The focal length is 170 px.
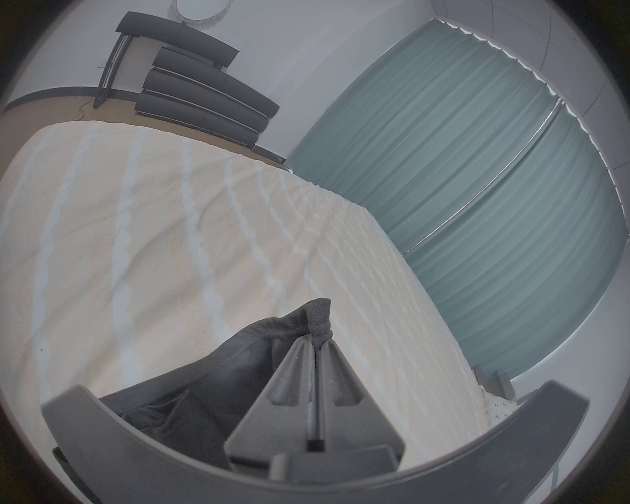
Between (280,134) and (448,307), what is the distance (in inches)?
90.79

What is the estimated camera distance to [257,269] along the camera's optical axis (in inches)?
7.39

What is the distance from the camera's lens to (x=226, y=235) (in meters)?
0.183

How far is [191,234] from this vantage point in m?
0.151

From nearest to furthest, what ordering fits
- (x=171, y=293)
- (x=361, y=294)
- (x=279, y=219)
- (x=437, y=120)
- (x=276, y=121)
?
(x=171, y=293) < (x=279, y=219) < (x=361, y=294) < (x=437, y=120) < (x=276, y=121)

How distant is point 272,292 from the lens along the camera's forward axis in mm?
182

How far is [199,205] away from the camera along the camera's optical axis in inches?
6.96

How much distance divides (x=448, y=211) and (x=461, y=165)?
41.0 cm

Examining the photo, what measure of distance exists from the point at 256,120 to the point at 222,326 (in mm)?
1866

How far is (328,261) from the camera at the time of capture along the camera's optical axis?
308mm

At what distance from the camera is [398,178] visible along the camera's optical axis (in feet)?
4.289

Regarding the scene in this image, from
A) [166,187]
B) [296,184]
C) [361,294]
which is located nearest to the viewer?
[166,187]

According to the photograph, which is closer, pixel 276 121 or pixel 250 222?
pixel 250 222

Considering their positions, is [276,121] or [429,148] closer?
[429,148]

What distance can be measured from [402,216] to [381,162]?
53.7cm

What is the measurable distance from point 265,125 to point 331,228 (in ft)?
5.497

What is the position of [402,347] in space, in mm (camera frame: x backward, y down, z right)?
(-303, 201, 185)

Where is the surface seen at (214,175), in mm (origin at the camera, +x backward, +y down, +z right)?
(-221, -116, -150)

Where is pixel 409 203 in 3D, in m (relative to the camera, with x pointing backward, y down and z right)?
(-1.272, -0.406, 0.790)

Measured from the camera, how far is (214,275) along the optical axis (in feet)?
0.479

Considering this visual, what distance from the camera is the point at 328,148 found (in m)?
1.648

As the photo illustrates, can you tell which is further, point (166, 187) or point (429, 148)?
point (429, 148)

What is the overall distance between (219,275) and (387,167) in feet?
5.285
